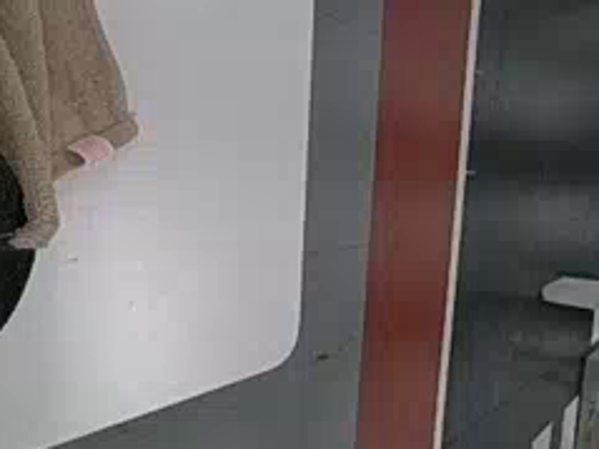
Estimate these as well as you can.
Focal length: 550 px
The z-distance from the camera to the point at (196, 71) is 17.4 in.
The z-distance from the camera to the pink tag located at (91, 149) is 13.8 in.
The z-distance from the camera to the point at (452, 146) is 112.8 in.
